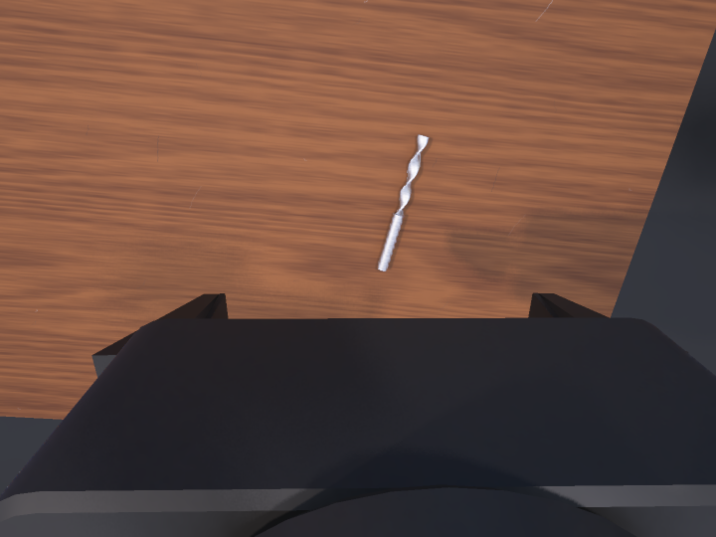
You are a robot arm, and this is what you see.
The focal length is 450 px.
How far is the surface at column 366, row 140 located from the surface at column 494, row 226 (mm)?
Roughly 106mm in a straight line.
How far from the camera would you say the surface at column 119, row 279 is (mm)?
About 322mm from the camera.
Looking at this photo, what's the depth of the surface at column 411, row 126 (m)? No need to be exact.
I'd estimate 0.29m.
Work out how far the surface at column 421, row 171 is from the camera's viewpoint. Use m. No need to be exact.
Estimated at 0.30m.
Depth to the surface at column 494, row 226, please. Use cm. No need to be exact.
Around 31cm.
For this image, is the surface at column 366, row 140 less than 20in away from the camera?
yes
